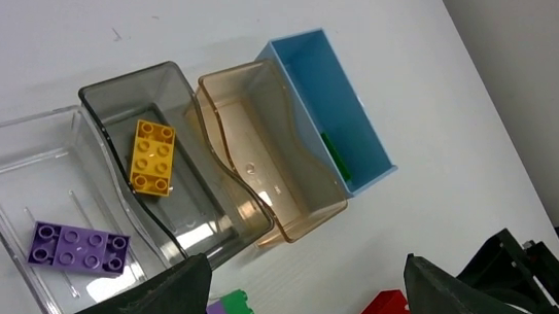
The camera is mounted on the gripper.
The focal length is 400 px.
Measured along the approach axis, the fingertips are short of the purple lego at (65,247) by 8.9 centimetres.
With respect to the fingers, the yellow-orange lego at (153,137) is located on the left.
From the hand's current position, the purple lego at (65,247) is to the left.
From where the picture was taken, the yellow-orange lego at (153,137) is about 35.0 centimetres away.
